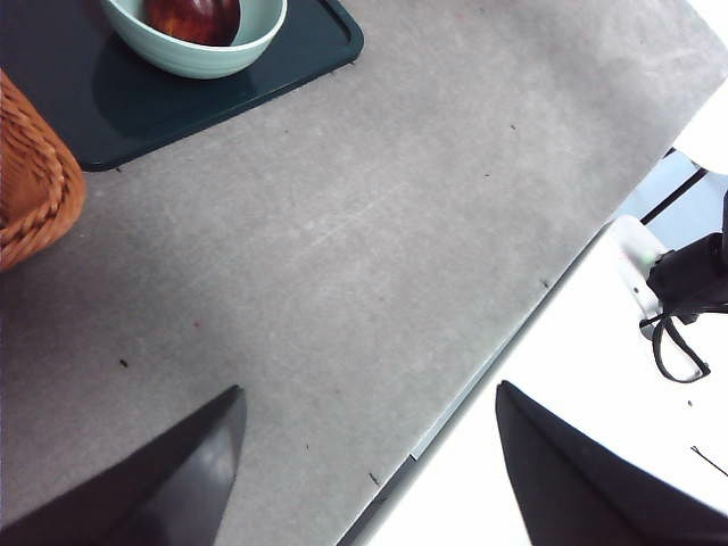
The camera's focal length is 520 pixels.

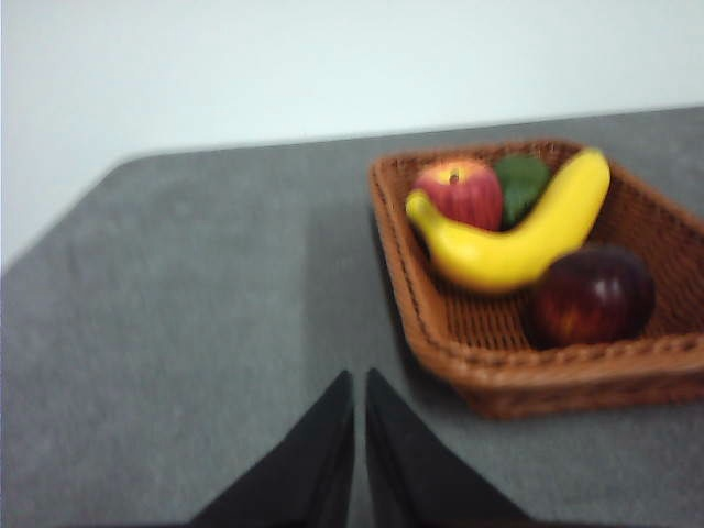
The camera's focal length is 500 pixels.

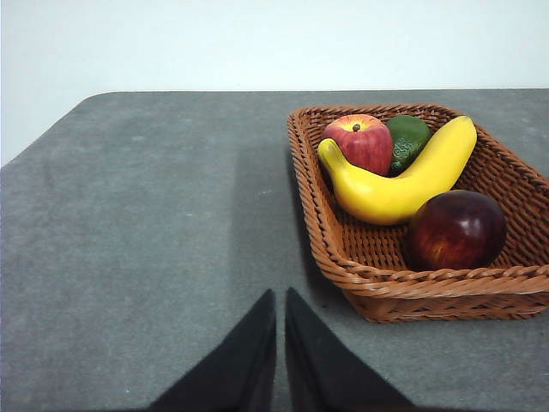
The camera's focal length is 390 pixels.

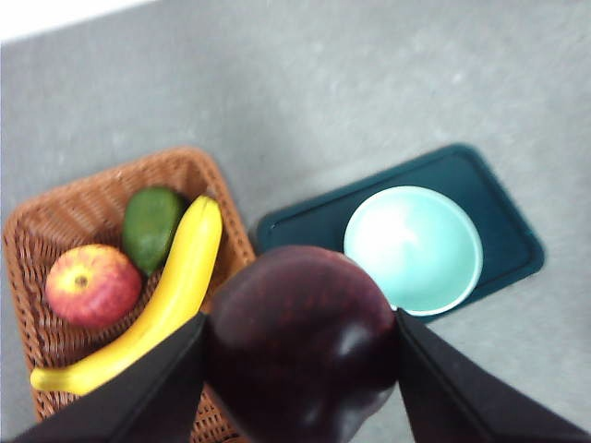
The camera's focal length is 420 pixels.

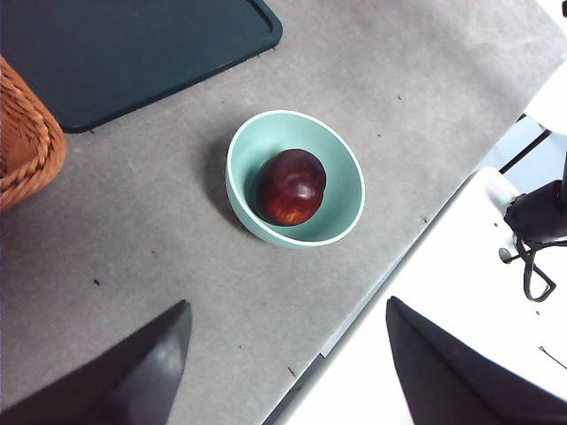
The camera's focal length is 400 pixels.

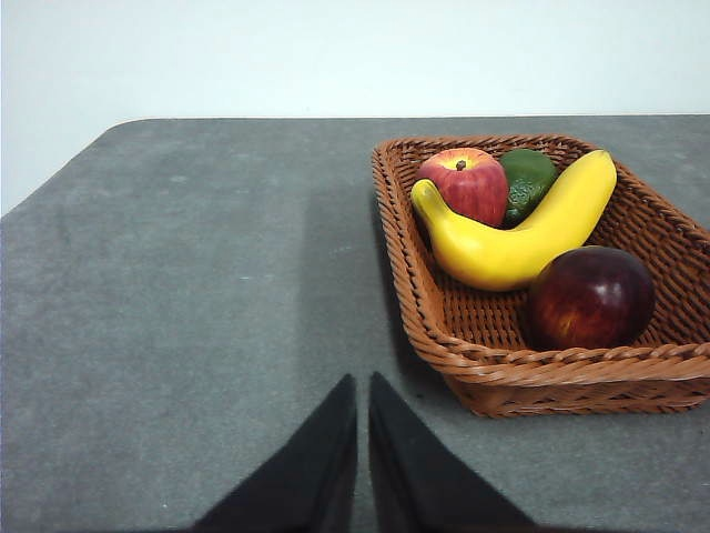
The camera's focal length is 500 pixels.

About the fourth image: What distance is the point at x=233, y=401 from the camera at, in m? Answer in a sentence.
The distance from the camera to the point at x=233, y=401 is 0.100 meters.
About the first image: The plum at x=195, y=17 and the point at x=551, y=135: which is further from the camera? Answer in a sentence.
Depth comparison of the plum at x=195, y=17 and the point at x=551, y=135: the farther is the point at x=551, y=135.
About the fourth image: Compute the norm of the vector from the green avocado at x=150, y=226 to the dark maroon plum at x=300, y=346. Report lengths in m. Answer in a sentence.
In the real scene, the green avocado at x=150, y=226 and the dark maroon plum at x=300, y=346 are separated by 0.311 meters, point to point.
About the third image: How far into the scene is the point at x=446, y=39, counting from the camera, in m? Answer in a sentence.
The scene depth at the point at x=446, y=39 is 0.670 meters.
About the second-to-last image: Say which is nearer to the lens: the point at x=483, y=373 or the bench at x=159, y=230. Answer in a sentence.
Between the point at x=483, y=373 and the bench at x=159, y=230, the one closer to the camera is the point at x=483, y=373.
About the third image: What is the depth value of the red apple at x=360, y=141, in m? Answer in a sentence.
The z-distance from the camera to the red apple at x=360, y=141 is 0.342 meters.
